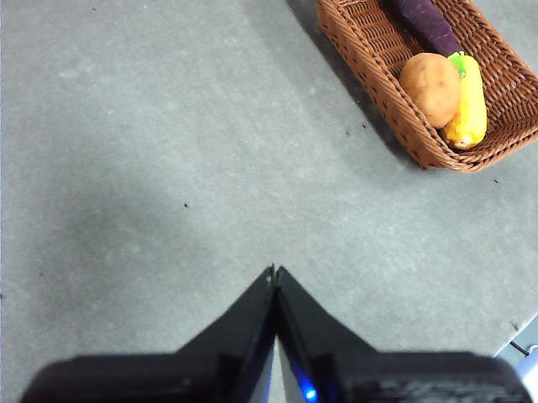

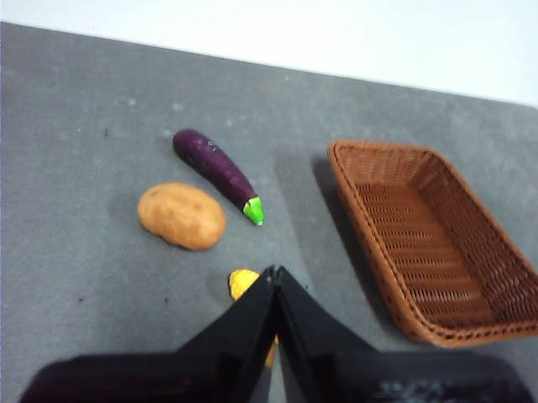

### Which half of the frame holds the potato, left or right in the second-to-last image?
Right.

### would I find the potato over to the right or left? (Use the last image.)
Left.

